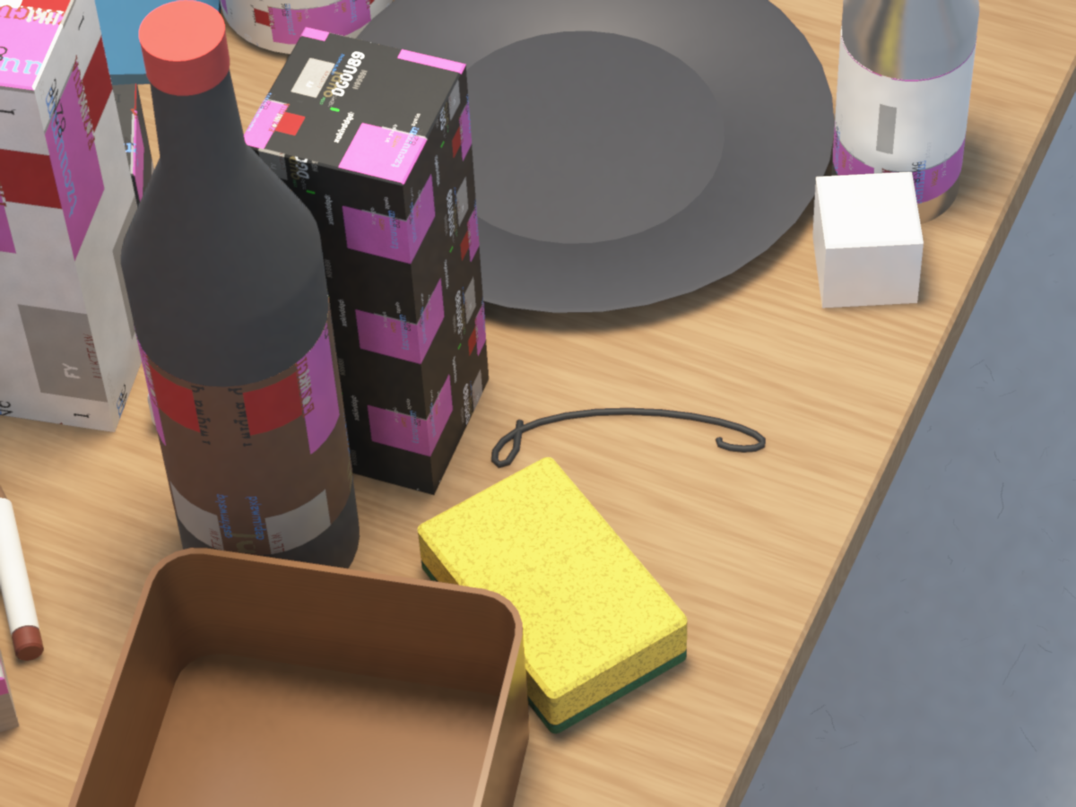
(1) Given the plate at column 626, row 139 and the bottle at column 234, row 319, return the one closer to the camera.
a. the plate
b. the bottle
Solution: b. the bottle
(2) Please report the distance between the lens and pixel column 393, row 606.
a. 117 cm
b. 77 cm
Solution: a. 117 cm
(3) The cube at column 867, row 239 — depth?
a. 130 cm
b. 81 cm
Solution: a. 130 cm
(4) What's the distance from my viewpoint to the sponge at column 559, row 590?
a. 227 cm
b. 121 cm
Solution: b. 121 cm
